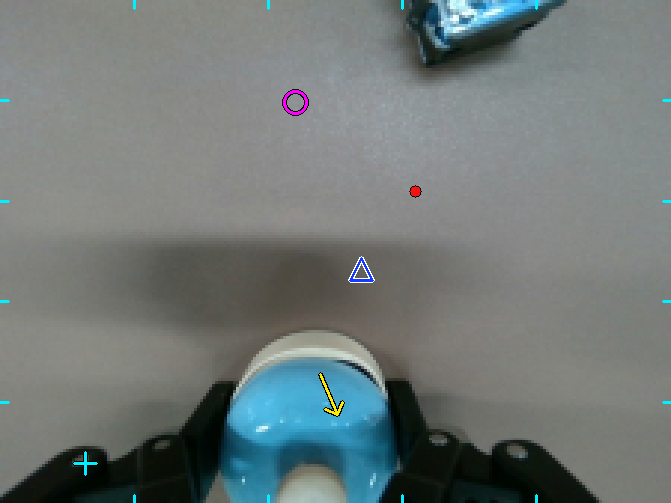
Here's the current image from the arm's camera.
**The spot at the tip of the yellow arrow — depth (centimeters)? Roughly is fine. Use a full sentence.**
Along the camera's viewing axis, the spot at the tip of the yellow arrow is 12cm out.

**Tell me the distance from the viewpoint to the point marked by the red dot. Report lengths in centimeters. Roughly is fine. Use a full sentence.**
The point marked by the red dot sits 14cm from the camera.

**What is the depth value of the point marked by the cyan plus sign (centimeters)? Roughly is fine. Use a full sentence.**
In this image, the depth of the point marked by the cyan plus sign is roughly 10cm.

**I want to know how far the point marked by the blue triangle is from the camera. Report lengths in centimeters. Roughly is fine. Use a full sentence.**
The point marked by the blue triangle appears at a camera distance of 14cm.

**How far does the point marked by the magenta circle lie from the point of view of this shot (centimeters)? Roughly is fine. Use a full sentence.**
From the lens, the point marked by the magenta circle is about 13cm away.

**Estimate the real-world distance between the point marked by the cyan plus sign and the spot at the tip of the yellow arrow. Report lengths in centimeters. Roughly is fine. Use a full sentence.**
The distance separating the point marked by the cyan plus sign and the spot at the tip of the yellow arrow is roughly 7cm.

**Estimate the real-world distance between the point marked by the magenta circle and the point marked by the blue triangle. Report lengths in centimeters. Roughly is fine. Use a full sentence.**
As the crow flies, the point marked by the magenta circle to the point marked by the blue triangle is 6cm.

